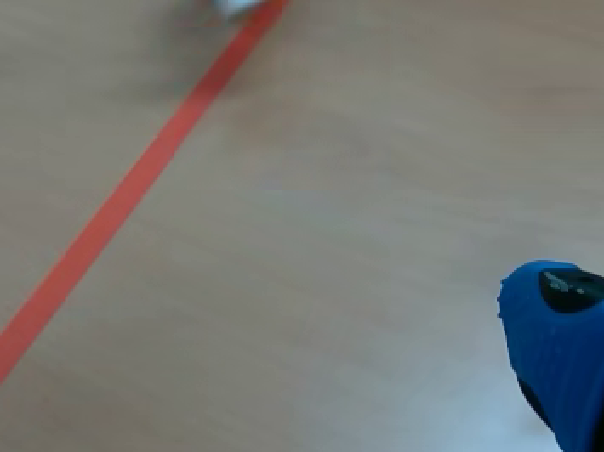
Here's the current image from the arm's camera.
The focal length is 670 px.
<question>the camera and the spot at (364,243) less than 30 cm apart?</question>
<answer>Nope</answer>
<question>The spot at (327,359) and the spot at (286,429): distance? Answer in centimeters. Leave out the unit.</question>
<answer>4.5</answer>
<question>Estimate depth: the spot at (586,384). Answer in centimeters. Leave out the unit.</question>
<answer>9.0</answer>
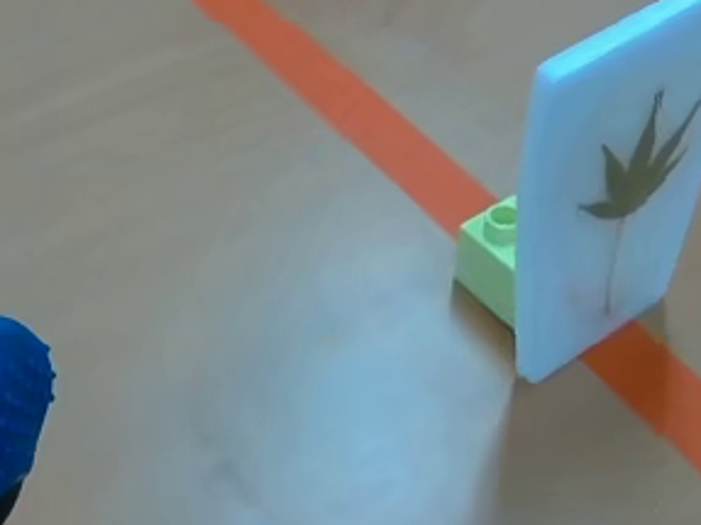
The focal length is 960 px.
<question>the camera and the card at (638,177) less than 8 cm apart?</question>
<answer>Nope</answer>
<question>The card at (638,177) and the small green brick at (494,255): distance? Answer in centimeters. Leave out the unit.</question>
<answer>4.1</answer>
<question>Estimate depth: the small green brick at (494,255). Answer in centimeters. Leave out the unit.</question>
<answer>22.5</answer>
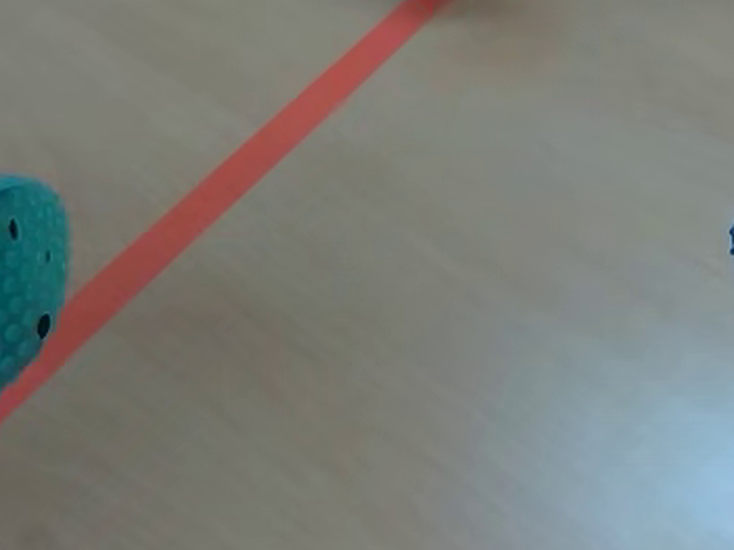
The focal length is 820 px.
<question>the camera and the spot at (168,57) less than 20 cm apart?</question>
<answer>Nope</answer>
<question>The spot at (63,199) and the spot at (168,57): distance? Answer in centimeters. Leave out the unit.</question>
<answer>9.3</answer>
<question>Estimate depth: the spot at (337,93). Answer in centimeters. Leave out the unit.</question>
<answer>41.1</answer>
